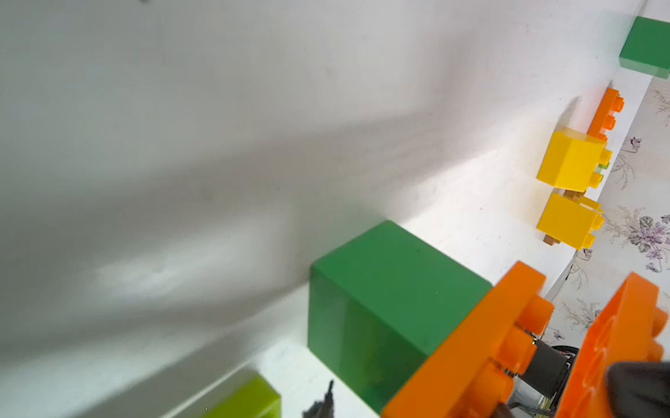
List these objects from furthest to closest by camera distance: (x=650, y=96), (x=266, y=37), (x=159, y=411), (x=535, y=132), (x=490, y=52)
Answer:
(x=650, y=96) > (x=535, y=132) > (x=490, y=52) > (x=159, y=411) > (x=266, y=37)

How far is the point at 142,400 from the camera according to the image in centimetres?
8.5

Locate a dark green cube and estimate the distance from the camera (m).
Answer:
[389, 304], 0.096 m

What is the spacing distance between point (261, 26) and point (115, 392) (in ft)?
0.219

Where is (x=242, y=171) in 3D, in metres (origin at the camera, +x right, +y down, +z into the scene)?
(-0.016, -0.007, 0.076)

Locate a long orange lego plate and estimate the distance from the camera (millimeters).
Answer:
[438,402], 75 millimeters

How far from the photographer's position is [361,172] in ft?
0.334

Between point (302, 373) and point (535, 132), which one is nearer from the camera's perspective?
point (302, 373)

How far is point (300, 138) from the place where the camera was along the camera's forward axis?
8.2 centimetres

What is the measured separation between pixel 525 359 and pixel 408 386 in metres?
0.039

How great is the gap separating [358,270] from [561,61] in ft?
0.527

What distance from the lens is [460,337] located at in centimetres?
8.4

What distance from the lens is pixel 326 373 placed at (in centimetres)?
13.6

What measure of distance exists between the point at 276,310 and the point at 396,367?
33mm

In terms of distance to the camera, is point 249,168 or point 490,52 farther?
point 490,52

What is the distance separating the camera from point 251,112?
0.072 meters

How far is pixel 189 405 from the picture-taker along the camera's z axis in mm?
95

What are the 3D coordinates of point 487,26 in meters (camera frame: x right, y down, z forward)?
(0.048, -0.054, 0.114)

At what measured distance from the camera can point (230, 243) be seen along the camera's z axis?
0.083m
